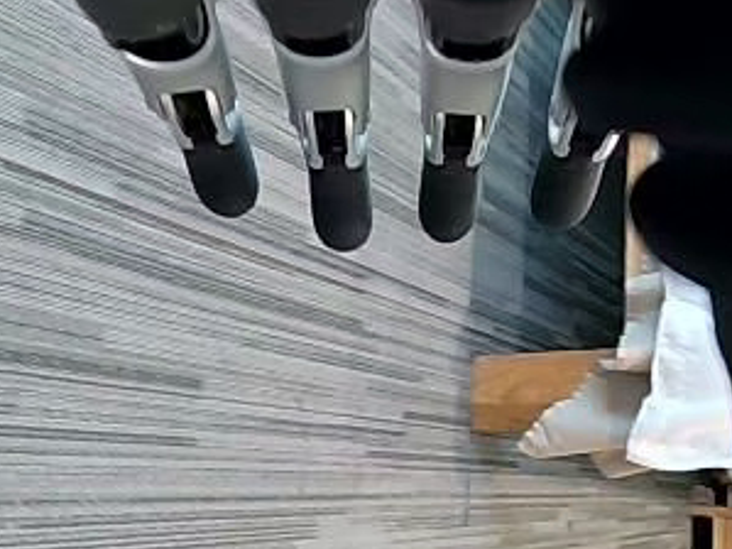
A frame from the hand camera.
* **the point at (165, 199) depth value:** 720 mm
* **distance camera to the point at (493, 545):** 1093 mm
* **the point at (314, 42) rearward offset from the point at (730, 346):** 56 mm
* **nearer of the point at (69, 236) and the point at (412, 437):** The point at (69, 236)
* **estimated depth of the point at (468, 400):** 1070 mm
